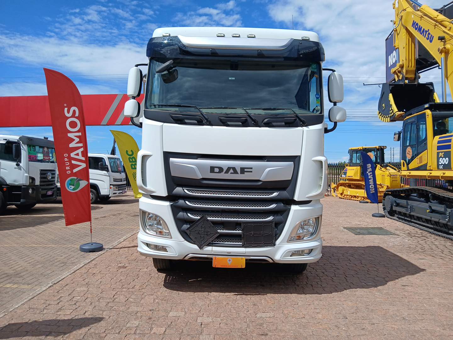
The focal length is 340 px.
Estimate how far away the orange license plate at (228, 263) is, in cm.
418.0
